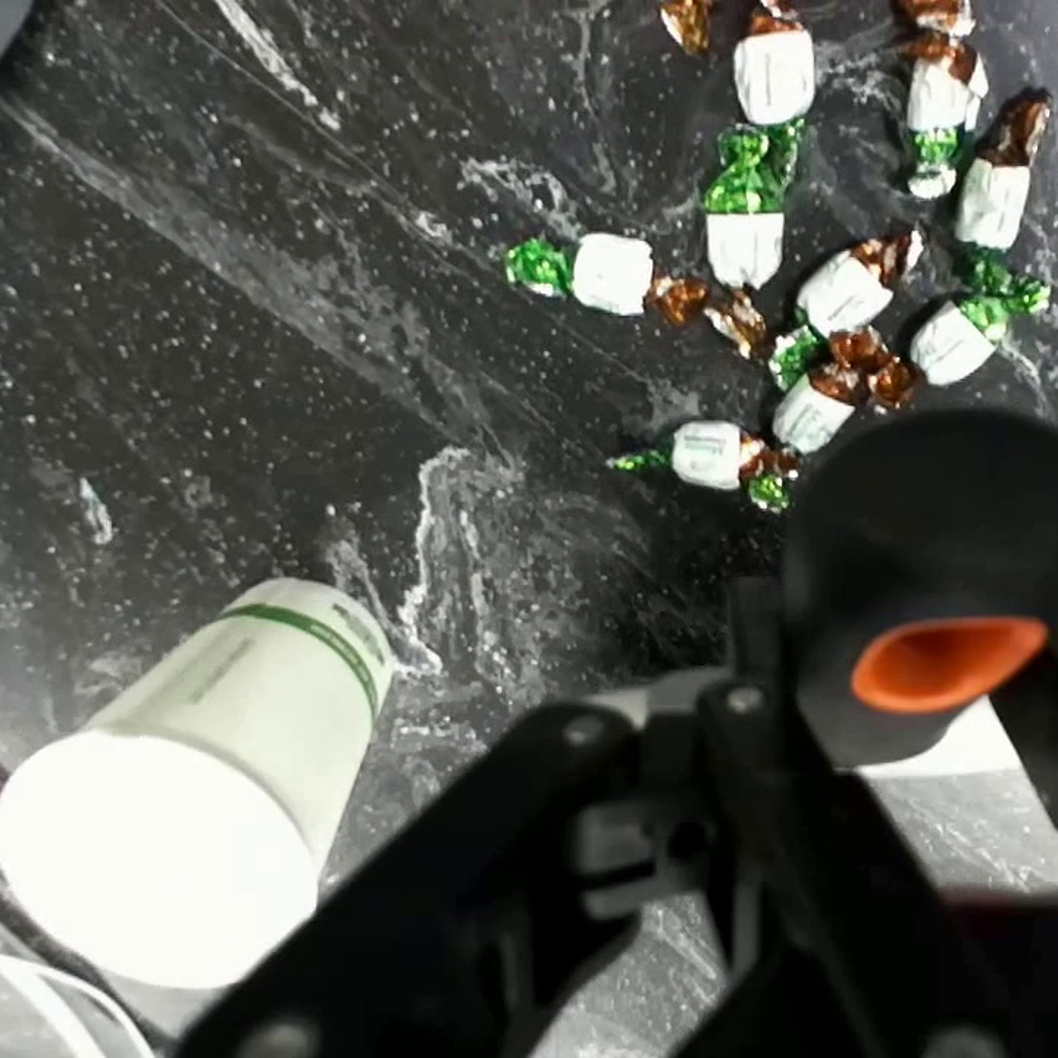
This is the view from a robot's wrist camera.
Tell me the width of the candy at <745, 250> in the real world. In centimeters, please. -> Best guess: 2 cm.
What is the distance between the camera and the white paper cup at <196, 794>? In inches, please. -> Around 11 in.
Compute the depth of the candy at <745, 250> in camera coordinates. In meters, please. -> Roughly 0.30 m.
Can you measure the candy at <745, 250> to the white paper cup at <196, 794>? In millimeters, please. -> Best guess: 206 mm.
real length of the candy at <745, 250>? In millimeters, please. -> My estimate is 43 mm.
